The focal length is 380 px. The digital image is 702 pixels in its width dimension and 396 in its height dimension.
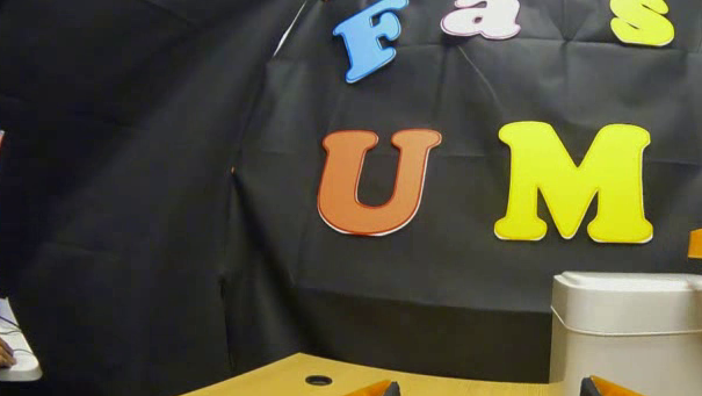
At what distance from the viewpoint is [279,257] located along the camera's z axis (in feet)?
2.90

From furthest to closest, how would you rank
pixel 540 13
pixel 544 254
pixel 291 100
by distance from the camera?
1. pixel 291 100
2. pixel 540 13
3. pixel 544 254

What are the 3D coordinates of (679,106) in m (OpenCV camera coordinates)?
(0.683, -0.262, 0.555)

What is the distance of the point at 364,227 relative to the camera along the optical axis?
803mm

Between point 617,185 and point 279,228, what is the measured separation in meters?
0.77

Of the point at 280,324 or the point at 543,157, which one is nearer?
the point at 543,157

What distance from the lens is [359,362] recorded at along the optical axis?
750 millimetres

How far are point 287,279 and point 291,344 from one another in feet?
0.59

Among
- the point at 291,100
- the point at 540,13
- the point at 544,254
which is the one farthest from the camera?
the point at 291,100

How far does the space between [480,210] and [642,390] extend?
0.54m

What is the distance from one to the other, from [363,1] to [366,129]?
0.57 meters

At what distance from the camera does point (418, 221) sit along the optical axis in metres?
0.76

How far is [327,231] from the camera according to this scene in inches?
32.92

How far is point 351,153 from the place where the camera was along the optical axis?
87.6 cm

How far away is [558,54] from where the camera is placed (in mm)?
720

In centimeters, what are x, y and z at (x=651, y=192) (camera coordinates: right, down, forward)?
(57.8, -2.6, 55.2)

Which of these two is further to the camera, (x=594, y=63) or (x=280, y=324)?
(x=280, y=324)

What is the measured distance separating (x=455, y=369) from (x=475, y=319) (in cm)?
13.1

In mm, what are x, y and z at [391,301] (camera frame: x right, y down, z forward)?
(75, 238, 732)

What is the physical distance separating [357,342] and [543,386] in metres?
0.40

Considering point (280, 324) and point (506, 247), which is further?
point (280, 324)

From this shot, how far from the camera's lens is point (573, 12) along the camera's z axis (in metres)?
0.73

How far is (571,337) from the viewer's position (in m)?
0.24
